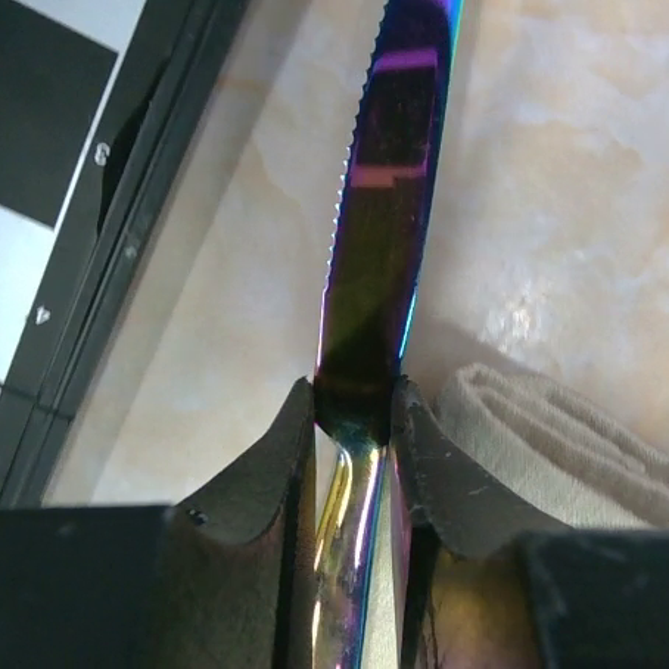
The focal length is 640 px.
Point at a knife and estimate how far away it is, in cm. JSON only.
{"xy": [392, 153], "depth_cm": 12.5}
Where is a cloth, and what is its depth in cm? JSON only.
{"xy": [537, 433], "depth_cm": 15.1}
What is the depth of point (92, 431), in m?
0.16
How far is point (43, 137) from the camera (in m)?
0.12
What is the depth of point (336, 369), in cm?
13.7
